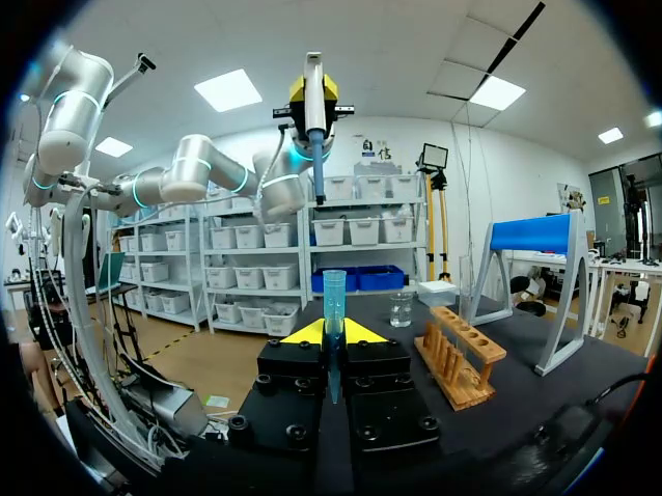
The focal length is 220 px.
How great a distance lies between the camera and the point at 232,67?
1.386m

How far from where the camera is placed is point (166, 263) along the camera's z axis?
272.3cm

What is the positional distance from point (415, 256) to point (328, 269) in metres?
1.027

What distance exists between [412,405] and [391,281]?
1948mm

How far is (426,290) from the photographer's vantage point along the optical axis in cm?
69.6

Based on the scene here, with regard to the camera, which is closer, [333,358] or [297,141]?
[333,358]

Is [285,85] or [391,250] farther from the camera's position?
[391,250]

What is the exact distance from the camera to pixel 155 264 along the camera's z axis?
2317 mm

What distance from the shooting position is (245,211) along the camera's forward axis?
6.882 feet

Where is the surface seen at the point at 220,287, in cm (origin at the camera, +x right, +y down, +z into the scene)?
(-118.7, 43.4, 211.8)

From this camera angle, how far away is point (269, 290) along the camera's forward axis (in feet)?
6.874

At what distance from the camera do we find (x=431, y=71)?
147.2 cm

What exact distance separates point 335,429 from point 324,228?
179.9 cm

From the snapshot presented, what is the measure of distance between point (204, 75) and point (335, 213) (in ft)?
7.009

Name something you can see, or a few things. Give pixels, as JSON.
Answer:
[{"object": "water beaker", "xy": [403, 309]}]

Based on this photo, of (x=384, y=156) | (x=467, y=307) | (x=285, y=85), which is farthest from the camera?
(x=384, y=156)

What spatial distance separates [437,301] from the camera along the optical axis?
2.163ft

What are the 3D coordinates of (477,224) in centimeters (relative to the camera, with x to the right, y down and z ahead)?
(193.1, -29.5, 240.8)
